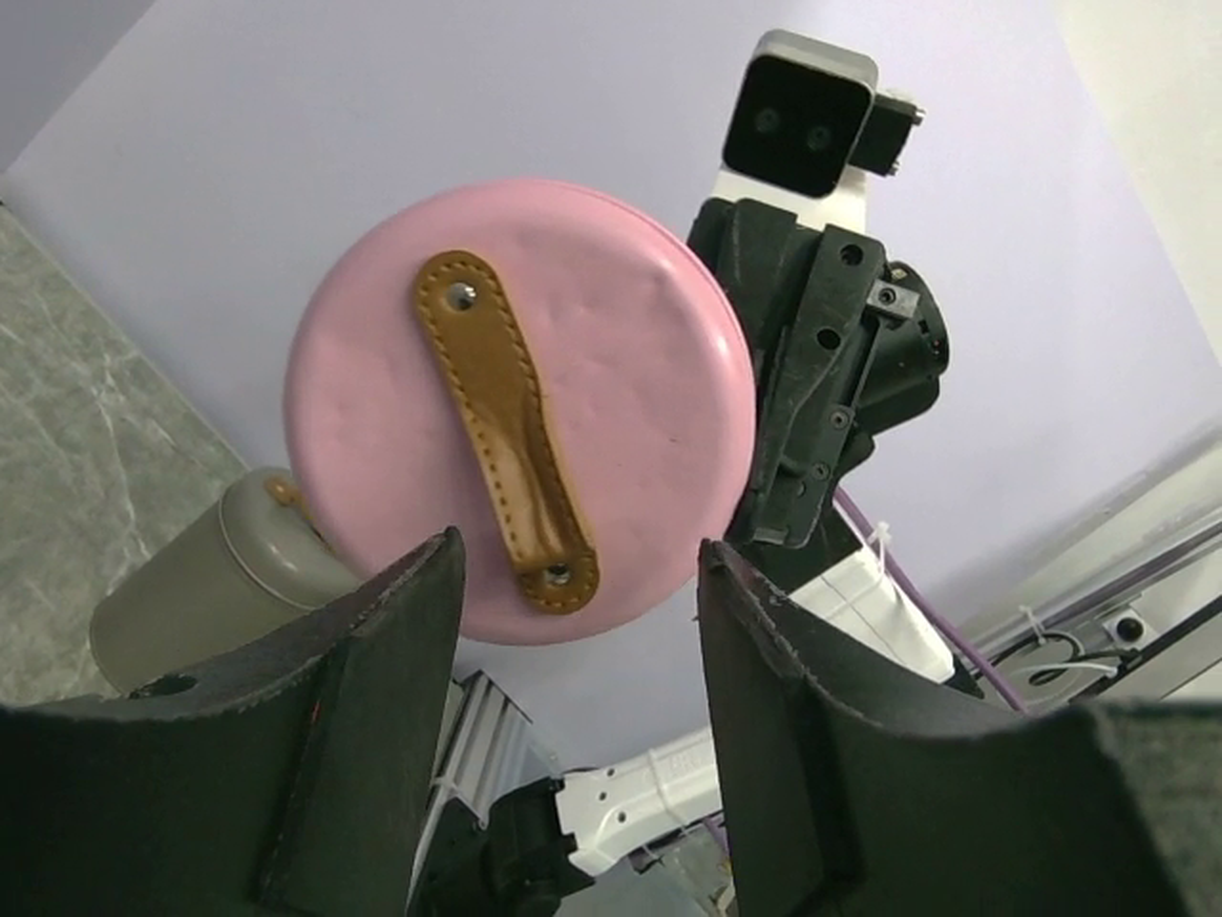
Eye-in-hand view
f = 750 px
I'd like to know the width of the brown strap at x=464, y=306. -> 16 mm
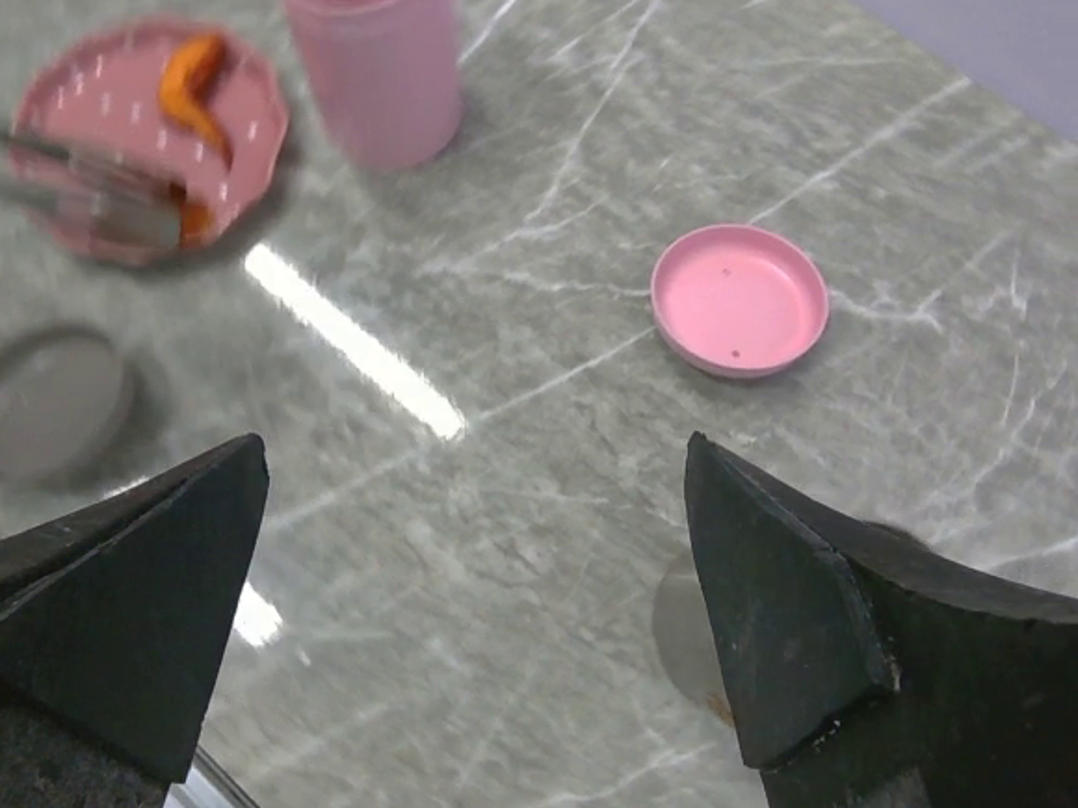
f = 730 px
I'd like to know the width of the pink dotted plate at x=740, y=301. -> 111 mm
